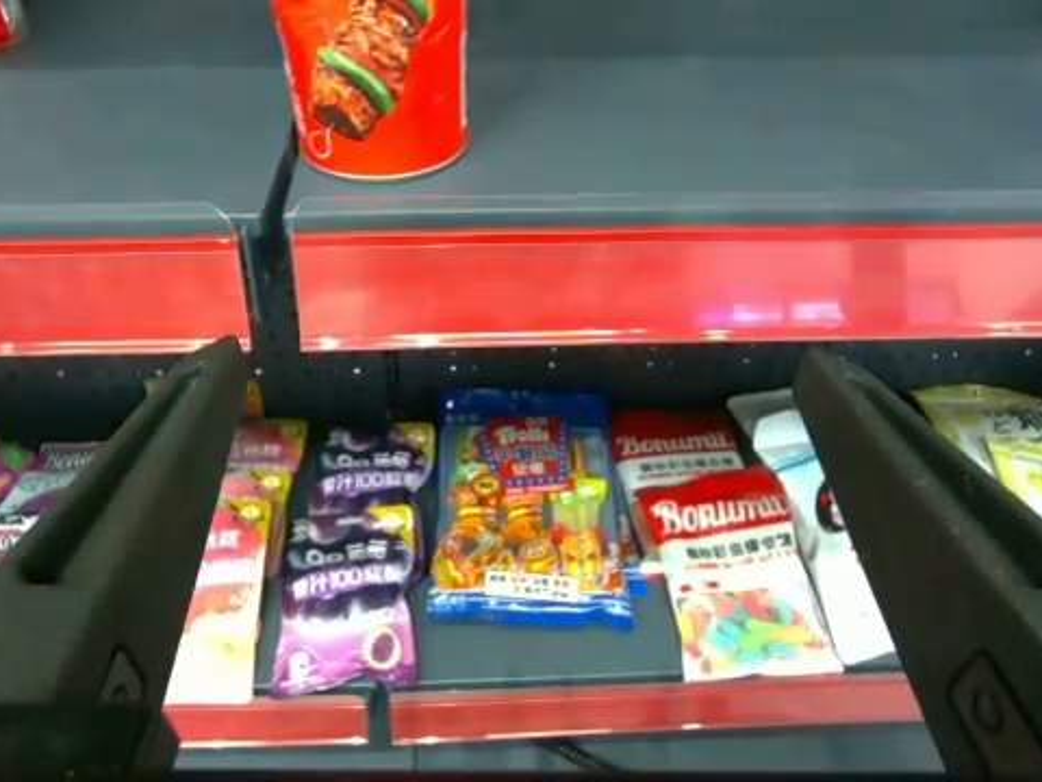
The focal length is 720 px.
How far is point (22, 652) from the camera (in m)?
0.07
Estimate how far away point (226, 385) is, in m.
0.12
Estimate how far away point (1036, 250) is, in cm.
25.0
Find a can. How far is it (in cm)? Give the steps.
Pixel: (374, 51)
Opposite edges: (291, 90), (463, 90)
Size in pixels = 463 - 291 = 172 px
True size ≈ 6.0 cm
Depth = focal length · true size / size in pixels = 720 · 6.0 / 172 = 25.1 cm
